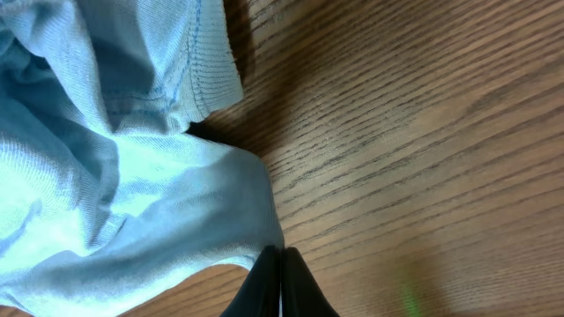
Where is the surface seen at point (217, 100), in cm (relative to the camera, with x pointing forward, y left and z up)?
(10.5, 2.3, 2.1)

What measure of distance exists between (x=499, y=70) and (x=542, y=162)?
0.052m

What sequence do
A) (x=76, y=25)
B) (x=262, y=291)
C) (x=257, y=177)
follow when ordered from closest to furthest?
1. (x=262, y=291)
2. (x=76, y=25)
3. (x=257, y=177)

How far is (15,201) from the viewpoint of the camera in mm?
124

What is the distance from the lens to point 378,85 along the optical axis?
0.108m

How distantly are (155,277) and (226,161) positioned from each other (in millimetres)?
71

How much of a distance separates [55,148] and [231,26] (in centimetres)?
8.2

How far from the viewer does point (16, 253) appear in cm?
15.0

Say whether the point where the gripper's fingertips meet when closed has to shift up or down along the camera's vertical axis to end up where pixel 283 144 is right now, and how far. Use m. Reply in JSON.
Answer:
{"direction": "up", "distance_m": 0.040}

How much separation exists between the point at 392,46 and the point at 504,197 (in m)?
0.095

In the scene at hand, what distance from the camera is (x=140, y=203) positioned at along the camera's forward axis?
0.136 metres

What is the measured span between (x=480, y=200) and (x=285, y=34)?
0.391 feet

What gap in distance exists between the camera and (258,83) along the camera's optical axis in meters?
0.110

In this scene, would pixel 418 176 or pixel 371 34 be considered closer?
pixel 371 34

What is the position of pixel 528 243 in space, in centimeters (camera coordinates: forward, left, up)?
(15.0, -13.2, -4.6)

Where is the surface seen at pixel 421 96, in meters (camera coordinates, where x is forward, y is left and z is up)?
(0.109, -0.055, 0.023)

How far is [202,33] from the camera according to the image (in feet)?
0.303

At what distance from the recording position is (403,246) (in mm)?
157

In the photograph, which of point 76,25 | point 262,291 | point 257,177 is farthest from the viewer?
point 257,177

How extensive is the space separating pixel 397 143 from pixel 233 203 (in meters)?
0.075

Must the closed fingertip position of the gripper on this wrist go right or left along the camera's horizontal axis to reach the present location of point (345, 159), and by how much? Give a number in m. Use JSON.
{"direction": "right", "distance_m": 0.030}

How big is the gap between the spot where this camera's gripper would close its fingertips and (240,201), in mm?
36

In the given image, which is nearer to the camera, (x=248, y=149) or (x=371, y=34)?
(x=371, y=34)

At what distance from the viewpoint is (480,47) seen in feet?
0.322

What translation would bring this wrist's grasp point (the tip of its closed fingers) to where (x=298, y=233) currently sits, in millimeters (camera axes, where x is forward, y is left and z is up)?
(61, -10, -7)

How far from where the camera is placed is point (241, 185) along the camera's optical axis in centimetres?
12.3

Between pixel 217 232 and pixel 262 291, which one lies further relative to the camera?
pixel 217 232
